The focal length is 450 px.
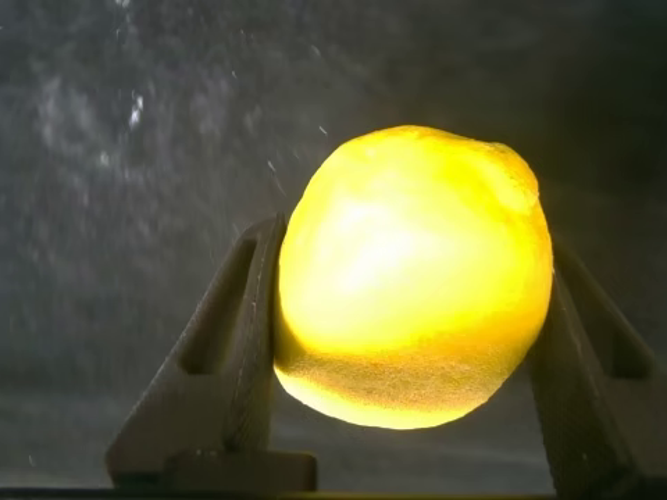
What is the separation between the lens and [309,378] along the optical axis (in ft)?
0.335

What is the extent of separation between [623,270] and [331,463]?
0.209 meters

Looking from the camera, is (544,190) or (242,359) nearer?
(242,359)

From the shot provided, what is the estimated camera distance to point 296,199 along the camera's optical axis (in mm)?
173

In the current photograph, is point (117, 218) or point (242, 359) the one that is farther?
point (117, 218)

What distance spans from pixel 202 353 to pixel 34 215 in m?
0.146

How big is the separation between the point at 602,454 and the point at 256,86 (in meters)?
0.136

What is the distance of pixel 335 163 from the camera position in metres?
0.102

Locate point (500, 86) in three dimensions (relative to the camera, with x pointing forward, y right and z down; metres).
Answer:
(0.137, 0.052, -0.051)

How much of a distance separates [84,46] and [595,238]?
0.188 metres

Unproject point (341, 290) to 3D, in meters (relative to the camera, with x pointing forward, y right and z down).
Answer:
(0.089, 0.002, 0.008)

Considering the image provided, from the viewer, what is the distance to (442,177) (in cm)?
8.9

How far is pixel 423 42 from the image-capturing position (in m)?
0.133

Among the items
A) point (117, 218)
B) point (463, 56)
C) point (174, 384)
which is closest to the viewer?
point (174, 384)

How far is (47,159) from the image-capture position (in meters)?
0.177

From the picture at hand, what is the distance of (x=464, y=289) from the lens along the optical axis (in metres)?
0.085

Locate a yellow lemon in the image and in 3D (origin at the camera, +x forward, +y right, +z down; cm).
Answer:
(406, 278), at (8.5, 1.4, 0.5)

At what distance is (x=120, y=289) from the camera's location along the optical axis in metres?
0.215
